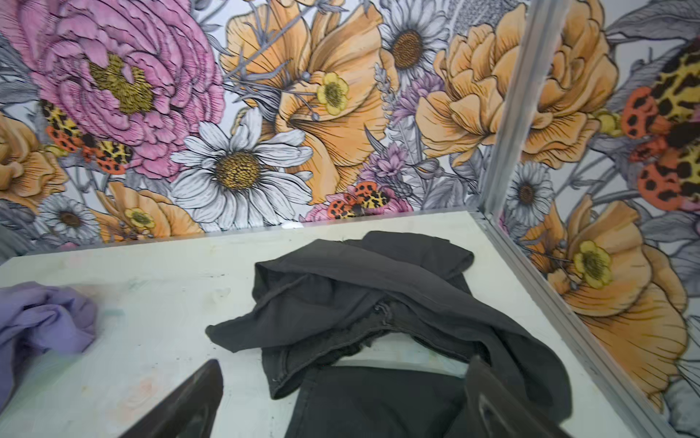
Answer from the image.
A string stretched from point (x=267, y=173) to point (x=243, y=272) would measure 20.5 cm.
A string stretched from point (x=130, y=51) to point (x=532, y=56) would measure 67.6 cm.
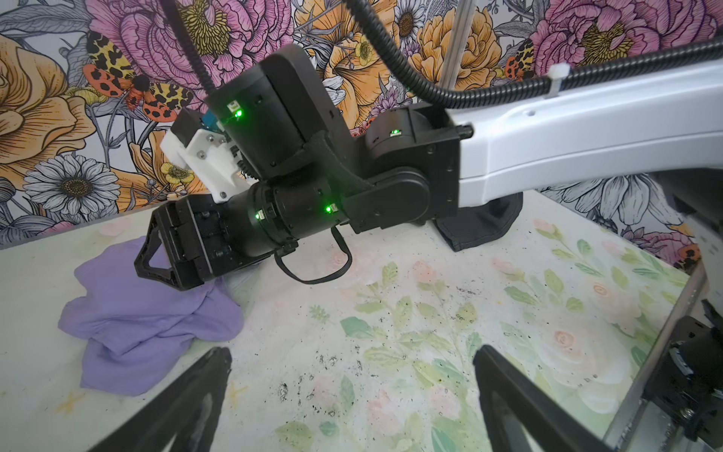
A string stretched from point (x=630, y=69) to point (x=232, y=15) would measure 59.0 cm.
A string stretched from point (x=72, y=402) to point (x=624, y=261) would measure 91.4 cm.
